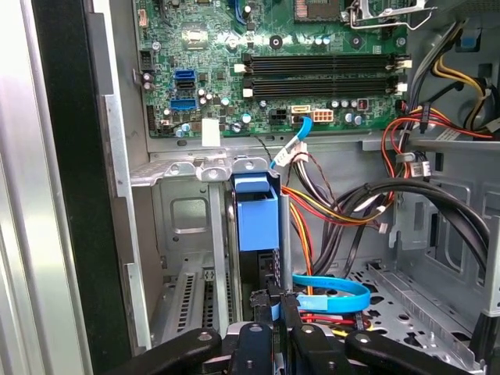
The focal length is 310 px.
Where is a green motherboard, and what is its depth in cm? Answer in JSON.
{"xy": [255, 66], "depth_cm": 27.1}
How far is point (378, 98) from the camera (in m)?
0.294
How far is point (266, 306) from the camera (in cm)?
15.0
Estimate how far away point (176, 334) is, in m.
0.210
